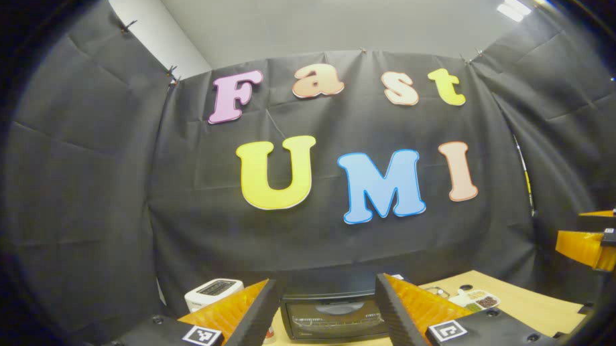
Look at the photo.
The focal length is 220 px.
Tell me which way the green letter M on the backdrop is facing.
The letter M is blue, not green, and it faces the camera upright.
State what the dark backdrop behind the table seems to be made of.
It seems to be made of black fabric.
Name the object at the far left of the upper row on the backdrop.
A pink letter F
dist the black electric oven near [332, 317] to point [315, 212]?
around 18.5 inches
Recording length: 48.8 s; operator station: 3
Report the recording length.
48.8 s
